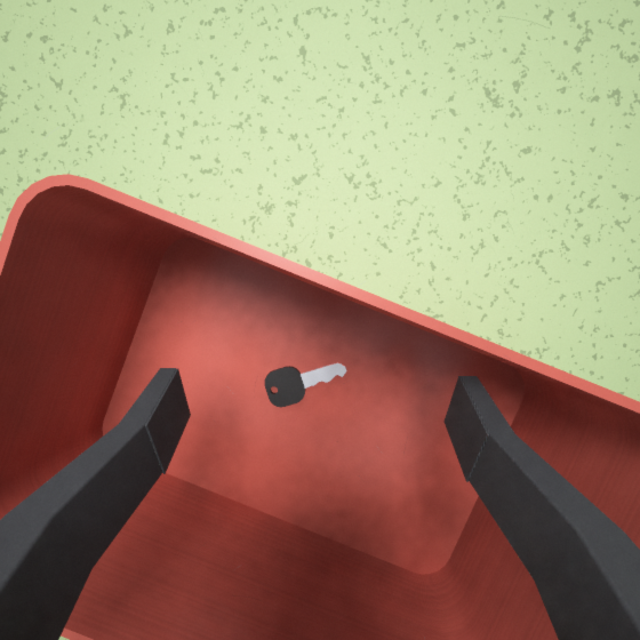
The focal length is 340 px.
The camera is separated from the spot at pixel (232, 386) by 176 millimeters.
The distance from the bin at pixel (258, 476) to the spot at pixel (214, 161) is 165 millimeters.
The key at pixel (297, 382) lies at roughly 173 millimeters from the camera.
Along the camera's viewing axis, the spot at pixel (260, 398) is 177 millimeters out.
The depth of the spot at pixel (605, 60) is 164 millimeters.
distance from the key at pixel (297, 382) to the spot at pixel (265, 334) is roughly 30 millimeters
